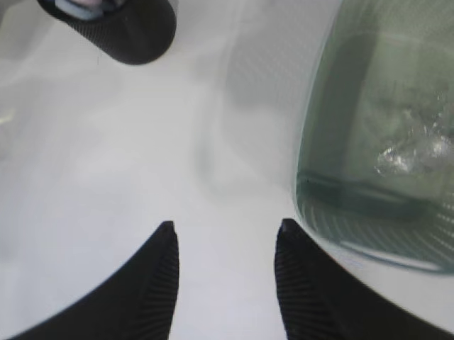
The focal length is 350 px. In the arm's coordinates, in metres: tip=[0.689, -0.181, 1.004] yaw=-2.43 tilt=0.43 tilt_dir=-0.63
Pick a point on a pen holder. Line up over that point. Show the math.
Pen holder: at (136, 33)
Going straight down, the gripper lands at: (244, 180)
Gap right in the image ~ -0.081 m
Gap up in the image ~ 0.120 m
Image right, in the arm's axes = (cos(yaw), sin(yaw)) = (cos(-2.43), sin(-2.43)) = (-0.757, -0.653)
Image up, in the arm's axes = (-sin(yaw), cos(yaw)) = (0.653, -0.757)
Move = gap right * image right + gap up * image up = -0.081 * (-0.757, -0.653) + 0.120 * (0.653, -0.757) = (0.140, -0.038) m
Goal = tip + move = (0.689, -0.181) + (0.140, -0.038) = (0.829, -0.219) m
Length of the move = sqrt(0.140**2 + (-0.038)**2) = 0.145 m
Lined up before moving (within 0.02 m)? 0.145 >= 0.02, so no
